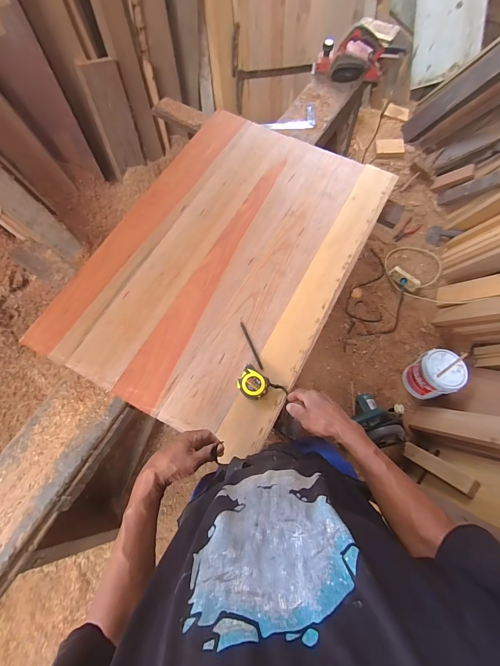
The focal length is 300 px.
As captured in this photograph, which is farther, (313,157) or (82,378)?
(313,157)

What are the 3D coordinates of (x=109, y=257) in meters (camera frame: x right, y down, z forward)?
(-0.399, -0.216, 0.855)

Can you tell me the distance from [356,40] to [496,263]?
1.072 meters

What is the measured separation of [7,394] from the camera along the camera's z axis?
1122 mm

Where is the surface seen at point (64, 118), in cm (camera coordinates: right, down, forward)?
(-65.1, -75.7, 105.8)

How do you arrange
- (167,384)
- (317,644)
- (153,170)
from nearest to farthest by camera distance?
(317,644) → (167,384) → (153,170)

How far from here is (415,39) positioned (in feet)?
5.569

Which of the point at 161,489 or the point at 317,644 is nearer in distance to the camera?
the point at 317,644

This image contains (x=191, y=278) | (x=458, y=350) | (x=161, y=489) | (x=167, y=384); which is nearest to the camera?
(x=161, y=489)

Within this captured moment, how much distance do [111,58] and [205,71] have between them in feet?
1.550

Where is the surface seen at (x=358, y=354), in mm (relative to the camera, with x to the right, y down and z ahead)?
(533, 105, 1472)

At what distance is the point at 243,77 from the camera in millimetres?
1380

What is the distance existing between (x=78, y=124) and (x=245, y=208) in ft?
2.402

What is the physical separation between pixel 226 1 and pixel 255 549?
178.3 cm

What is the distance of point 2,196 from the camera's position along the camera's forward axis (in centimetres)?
90.9

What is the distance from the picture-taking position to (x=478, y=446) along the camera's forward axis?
1.156 metres

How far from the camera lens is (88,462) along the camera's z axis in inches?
28.75

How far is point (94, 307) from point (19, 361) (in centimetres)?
55.5

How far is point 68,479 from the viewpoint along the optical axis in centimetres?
69.3

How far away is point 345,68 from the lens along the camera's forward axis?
1.146m

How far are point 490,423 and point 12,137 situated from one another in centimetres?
192.3

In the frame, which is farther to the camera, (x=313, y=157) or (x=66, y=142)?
(x=66, y=142)

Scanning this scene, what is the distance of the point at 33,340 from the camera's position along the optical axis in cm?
76.1
